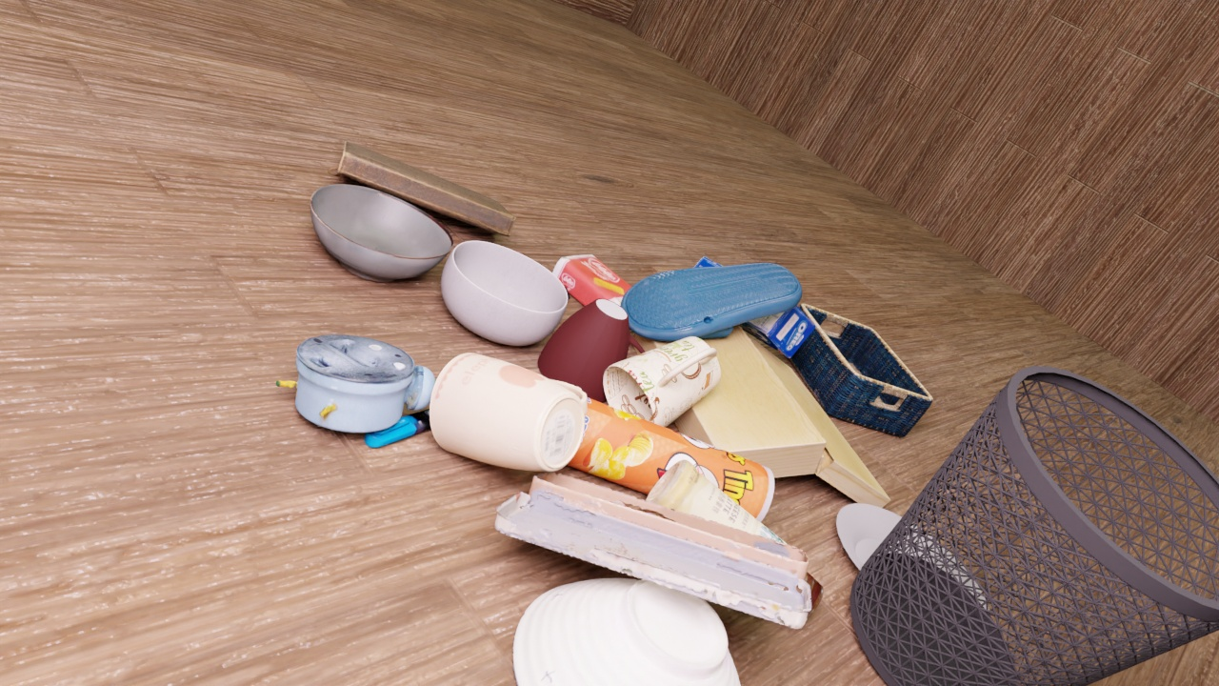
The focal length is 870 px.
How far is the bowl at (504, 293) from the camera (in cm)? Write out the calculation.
Endpoints: (444, 264), (560, 321)
Actual size ≈ 13.5 cm
Size in the image = √((560 - 444)² + (321 - 264)²) = 129 px
Depth = focal length · actual size / size in the image = 870 · 13.5 / 129 = 91.0 cm
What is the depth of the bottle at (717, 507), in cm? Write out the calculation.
Endpoints: (653, 486), (821, 587)
Actual size ≈ 16.5 cm
Size in the image = √((821 - 653)² + (587 - 486)²) = 196 px
Depth = focal length · actual size / size in the image = 870 · 16.5 / 196 = 73.2 cm
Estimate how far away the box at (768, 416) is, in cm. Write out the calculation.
Endpoints: (690, 407), (890, 501)
Actual size ≈ 25.0 cm
Size in the image = √((890 - 690)² + (501 - 407)²) = 221 px
Depth = focal length · actual size / size in the image = 870 · 25.0 / 221 = 98.4 cm
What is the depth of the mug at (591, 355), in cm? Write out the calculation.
Endpoints: (612, 301), (569, 383)
Actual size ≈ 9.6 cm
Size in the image = √((612 - 569)² + (383 - 301)²) = 93 px
Depth = focal length · actual size / size in the image = 870 · 9.6 / 93 = 89.8 cm
